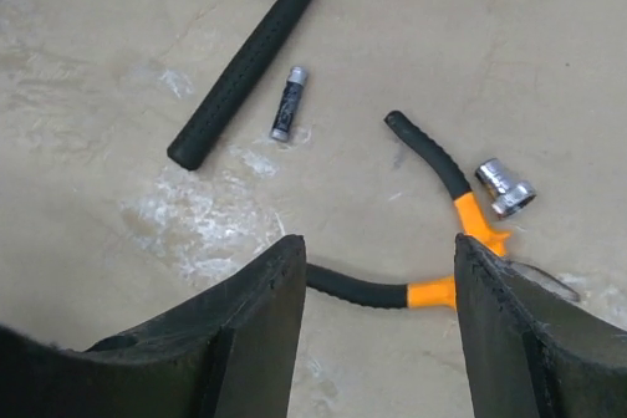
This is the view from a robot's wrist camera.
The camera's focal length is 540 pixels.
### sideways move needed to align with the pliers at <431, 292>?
2.5cm right

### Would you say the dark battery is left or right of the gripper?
left

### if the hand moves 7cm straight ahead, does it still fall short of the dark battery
yes

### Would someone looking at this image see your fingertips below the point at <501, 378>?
no

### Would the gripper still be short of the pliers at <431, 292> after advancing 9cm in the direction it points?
no

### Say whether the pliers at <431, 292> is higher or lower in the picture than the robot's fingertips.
lower

